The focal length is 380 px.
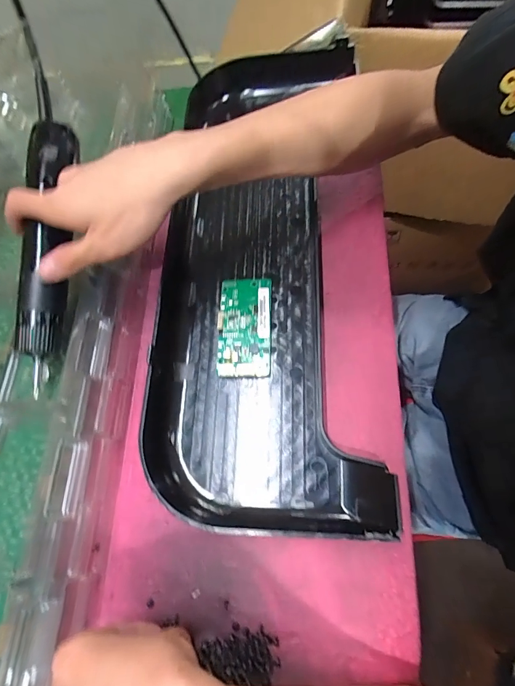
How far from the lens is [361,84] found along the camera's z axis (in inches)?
11.65

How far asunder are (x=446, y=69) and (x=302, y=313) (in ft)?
0.698

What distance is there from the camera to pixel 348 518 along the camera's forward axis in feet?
0.897

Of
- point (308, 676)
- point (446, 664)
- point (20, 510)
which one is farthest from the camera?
point (446, 664)

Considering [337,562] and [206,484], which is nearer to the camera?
[337,562]

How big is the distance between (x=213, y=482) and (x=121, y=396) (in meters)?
0.112

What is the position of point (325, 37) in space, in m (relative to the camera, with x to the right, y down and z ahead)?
(0.082, -0.367, 0.454)

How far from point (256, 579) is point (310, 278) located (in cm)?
25.8

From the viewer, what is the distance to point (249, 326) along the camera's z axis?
34.8 cm

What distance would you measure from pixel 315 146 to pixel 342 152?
2.9 centimetres

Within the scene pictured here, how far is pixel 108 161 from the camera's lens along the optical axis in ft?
0.913

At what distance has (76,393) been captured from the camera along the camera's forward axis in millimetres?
307

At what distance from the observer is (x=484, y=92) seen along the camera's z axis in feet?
0.855

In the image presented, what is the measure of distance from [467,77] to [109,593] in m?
0.459

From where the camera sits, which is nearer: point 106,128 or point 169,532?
point 169,532

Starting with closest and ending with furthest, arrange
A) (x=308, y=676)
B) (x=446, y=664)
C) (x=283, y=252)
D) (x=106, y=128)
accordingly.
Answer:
1. (x=308, y=676)
2. (x=283, y=252)
3. (x=106, y=128)
4. (x=446, y=664)

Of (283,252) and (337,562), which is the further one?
(283,252)

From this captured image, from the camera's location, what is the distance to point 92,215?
0.881 feet

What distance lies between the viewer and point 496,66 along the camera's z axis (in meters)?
0.252

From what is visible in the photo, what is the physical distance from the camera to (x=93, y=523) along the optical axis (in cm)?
30.5

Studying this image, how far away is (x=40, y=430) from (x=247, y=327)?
192 mm

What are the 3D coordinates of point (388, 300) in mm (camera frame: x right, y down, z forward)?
(118, -39, 342)

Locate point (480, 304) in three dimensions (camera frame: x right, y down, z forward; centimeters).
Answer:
(29.3, -5.1, 49.7)
